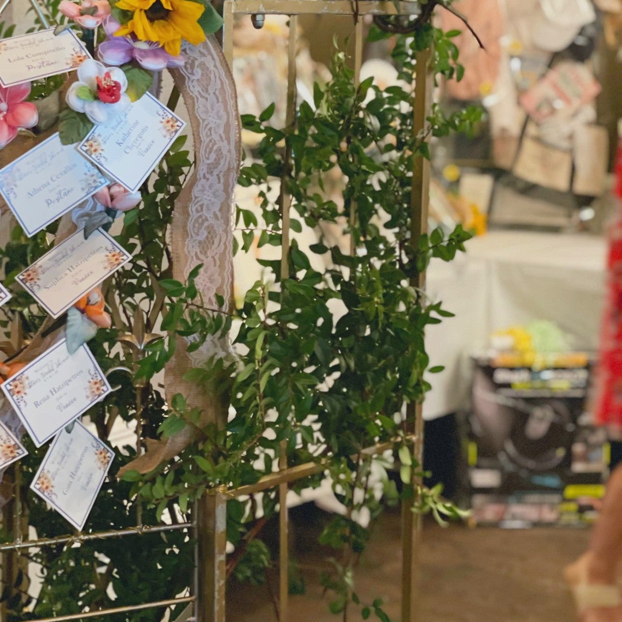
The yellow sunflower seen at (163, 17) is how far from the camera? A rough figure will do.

156 cm.

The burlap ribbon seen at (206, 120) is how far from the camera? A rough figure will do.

161 cm.

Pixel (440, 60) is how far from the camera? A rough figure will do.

190 cm.

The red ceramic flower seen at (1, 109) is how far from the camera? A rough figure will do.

152 cm.

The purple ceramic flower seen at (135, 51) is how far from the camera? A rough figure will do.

155 cm.

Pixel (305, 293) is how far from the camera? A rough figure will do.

170 cm.

